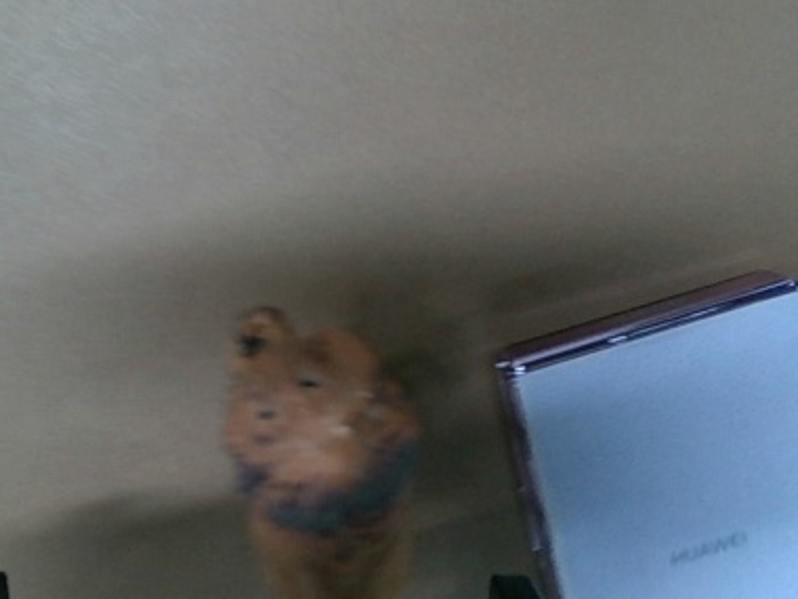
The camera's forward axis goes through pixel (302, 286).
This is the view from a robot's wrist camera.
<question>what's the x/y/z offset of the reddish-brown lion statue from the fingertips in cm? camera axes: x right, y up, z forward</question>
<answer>(1.5, 1.4, -1.6)</answer>
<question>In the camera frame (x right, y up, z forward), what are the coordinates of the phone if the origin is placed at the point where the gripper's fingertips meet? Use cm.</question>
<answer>(10.3, 1.6, 3.2)</answer>
